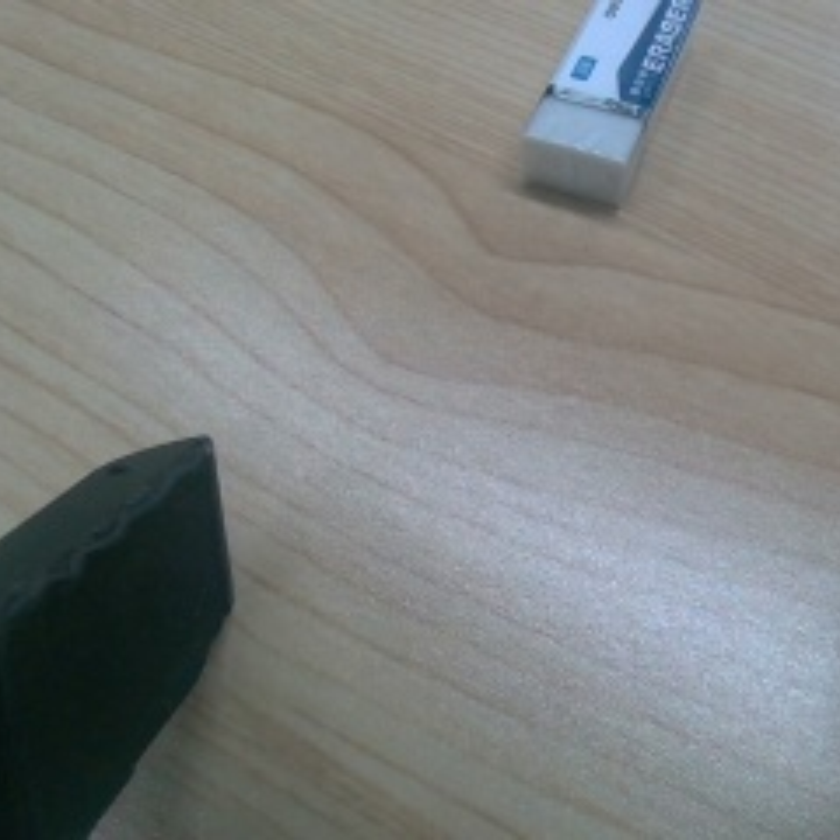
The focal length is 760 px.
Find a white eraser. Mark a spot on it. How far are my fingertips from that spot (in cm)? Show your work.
Where the fingertips would meet: at (590, 463), depth ≈ 11.2 cm
White eraser: at (621, 85), depth ≈ 12.2 cm
Forward = object depth - fingertip depth = 12.2 - 11.2 = 1.0 cm
Right of the fingertips ≈ 0.6 cm
Down from the fingertips ≈ -6.0 cm
Total distance = √(forward² + right² + down²) = √(1.0² + 0.6² + (-6.0)²) = 6.1 cm
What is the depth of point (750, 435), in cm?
10.7
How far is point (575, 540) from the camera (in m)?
0.10
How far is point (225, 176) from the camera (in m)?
0.13
